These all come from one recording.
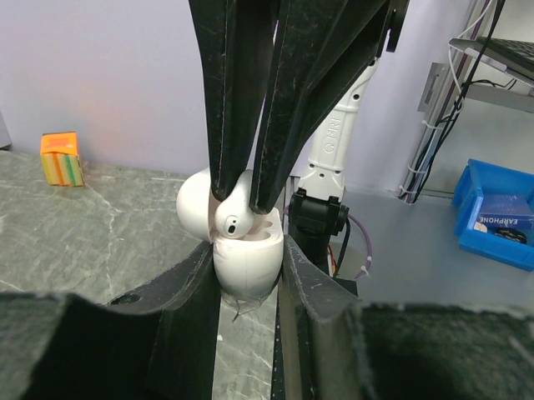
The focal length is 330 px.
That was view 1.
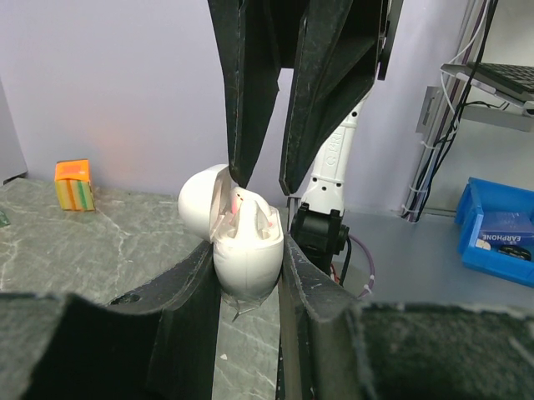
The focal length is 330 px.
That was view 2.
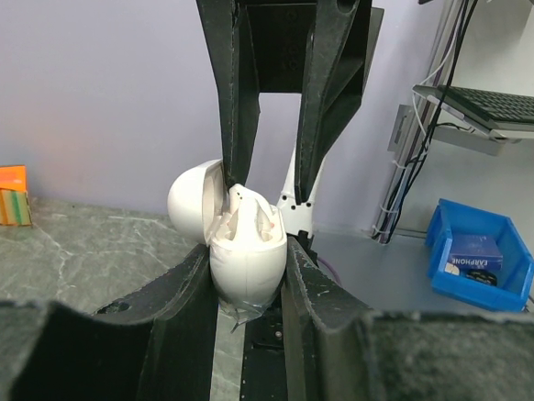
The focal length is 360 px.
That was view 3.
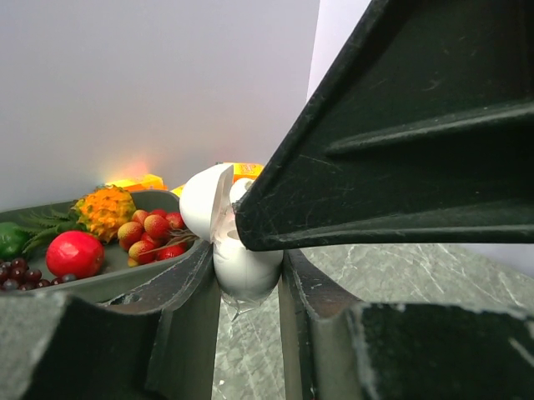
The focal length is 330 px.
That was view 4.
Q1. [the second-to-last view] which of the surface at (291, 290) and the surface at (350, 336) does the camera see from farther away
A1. the surface at (291, 290)

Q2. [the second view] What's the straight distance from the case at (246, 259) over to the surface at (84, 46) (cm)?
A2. 80.9 cm

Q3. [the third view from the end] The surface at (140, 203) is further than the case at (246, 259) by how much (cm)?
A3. 67.3 cm

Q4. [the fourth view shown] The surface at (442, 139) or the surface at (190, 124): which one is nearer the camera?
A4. the surface at (442, 139)

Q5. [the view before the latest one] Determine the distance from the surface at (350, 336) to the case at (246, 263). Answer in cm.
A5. 6.5 cm

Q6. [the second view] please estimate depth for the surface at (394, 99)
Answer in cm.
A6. 70.2 cm

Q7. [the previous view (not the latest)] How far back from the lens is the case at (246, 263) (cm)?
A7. 10.2 cm

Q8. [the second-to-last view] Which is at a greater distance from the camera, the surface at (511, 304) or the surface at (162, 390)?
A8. the surface at (511, 304)

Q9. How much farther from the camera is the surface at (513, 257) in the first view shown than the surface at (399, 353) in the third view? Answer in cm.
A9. 57.0 cm

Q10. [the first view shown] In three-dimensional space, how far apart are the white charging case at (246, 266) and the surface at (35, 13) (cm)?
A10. 84.1 cm

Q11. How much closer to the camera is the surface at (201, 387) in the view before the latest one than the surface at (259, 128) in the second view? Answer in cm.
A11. 5.0 cm

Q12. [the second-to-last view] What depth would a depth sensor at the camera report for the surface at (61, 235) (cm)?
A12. 68.1 cm

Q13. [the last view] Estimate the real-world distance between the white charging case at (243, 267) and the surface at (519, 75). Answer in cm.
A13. 8.2 cm

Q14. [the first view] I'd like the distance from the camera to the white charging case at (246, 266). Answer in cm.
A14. 10.2 cm

